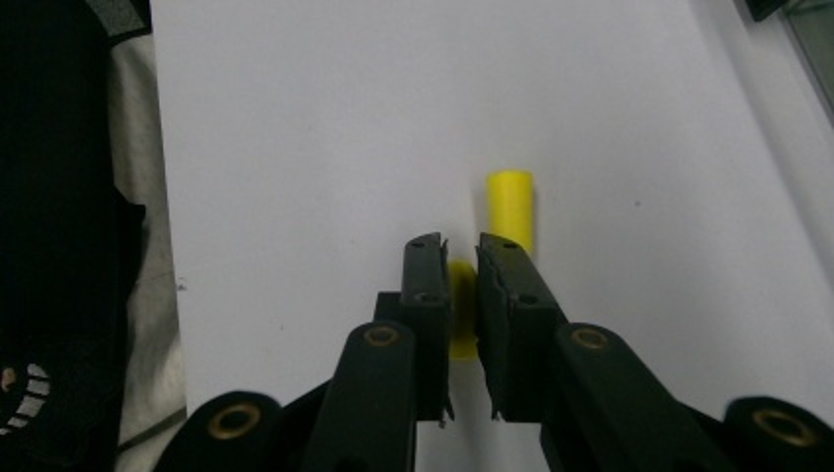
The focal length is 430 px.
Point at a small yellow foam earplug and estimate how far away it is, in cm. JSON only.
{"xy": [508, 181], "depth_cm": 11.1}
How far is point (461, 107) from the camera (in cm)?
12.9
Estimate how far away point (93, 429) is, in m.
0.16
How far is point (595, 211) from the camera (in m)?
0.12
